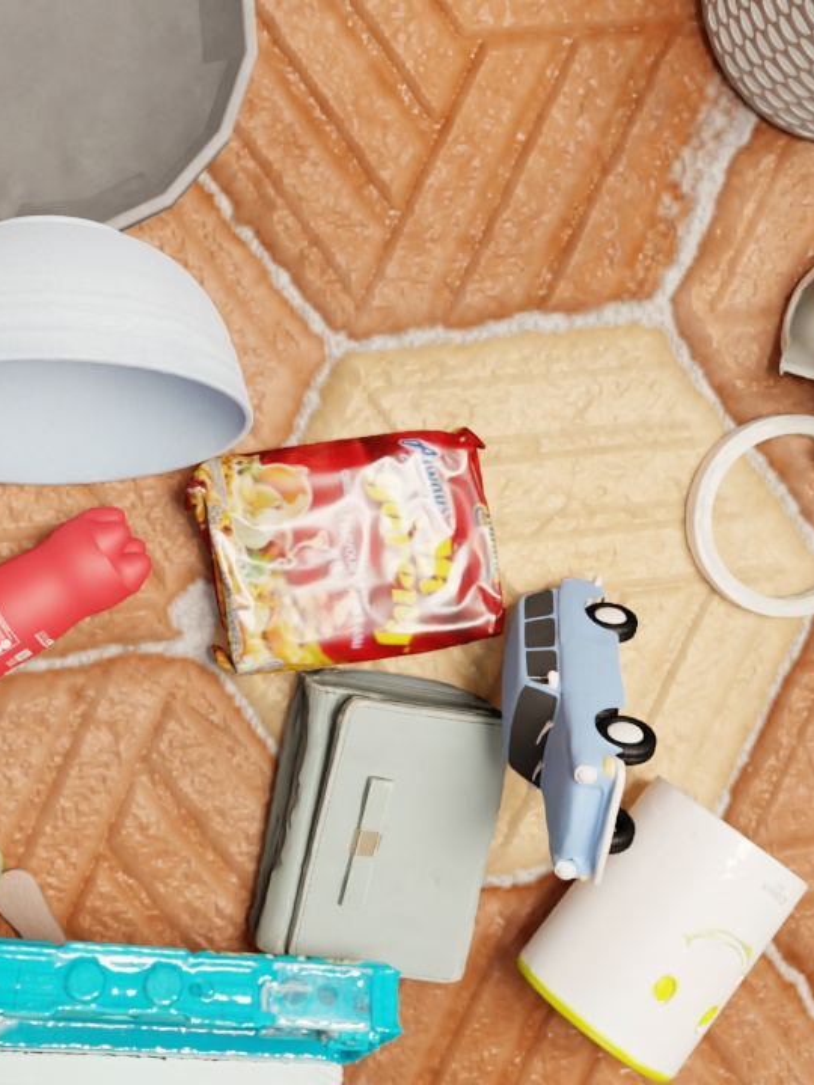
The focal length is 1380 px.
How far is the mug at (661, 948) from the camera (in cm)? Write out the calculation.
Opposite edges: (737, 830), (584, 1035)
Actual span ≈ 11.3 cm
Span in pixels = sqrt((737 - 584)^2 + (1035 - 830)^2) = 256 px
Depth = focal length * actual span / span in pixels = 1380 * 11.3 / 256 = 60.9 cm
